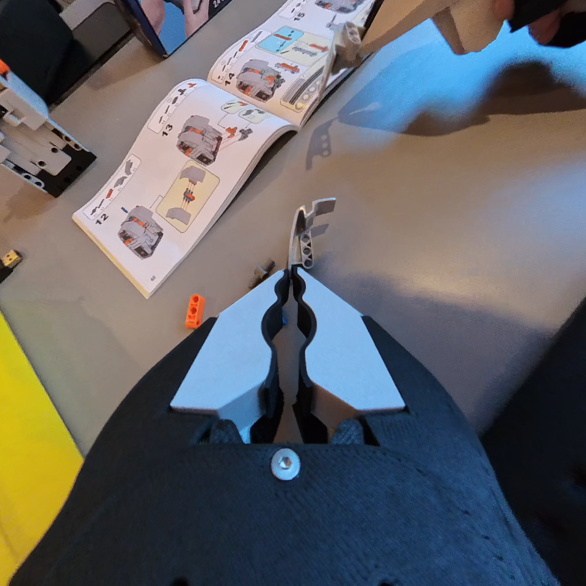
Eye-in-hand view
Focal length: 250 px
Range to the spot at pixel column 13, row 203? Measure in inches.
9.9 inches.
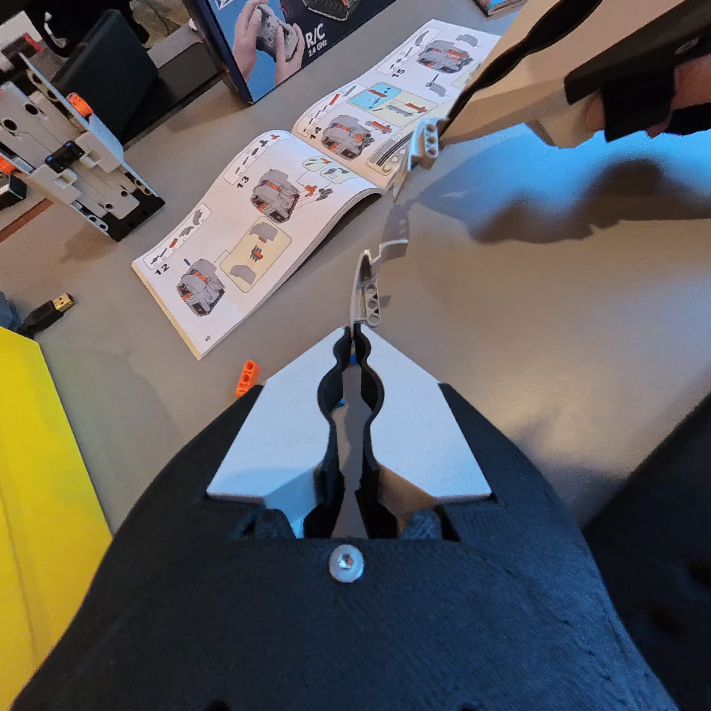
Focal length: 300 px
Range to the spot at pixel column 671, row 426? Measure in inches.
5.4 inches.
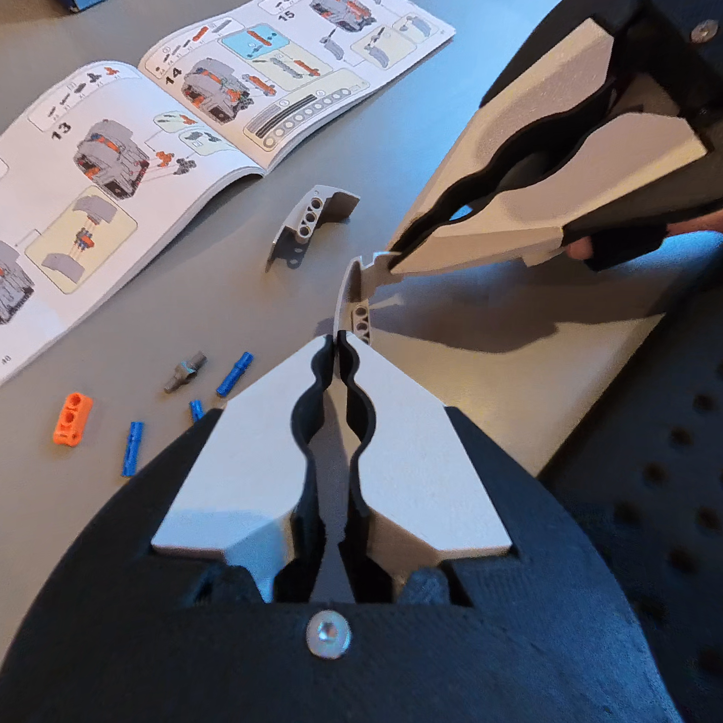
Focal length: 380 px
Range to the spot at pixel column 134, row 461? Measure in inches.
6.3 inches.
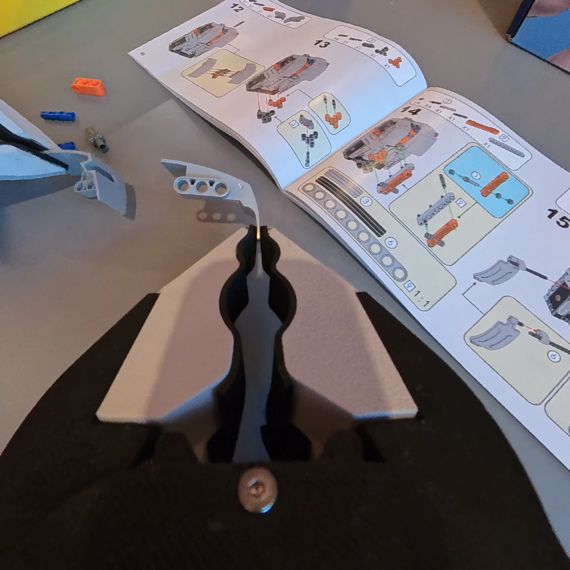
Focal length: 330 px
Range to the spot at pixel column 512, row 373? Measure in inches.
6.0 inches.
